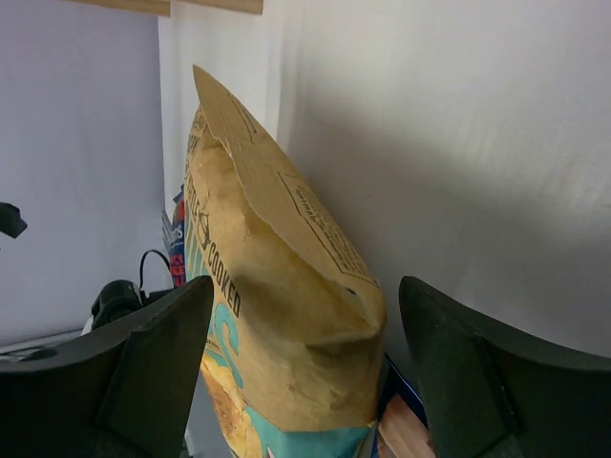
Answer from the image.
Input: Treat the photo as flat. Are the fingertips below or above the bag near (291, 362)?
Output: above
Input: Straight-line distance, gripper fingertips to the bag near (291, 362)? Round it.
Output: 3 centimeters
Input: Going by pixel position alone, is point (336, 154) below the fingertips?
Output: no
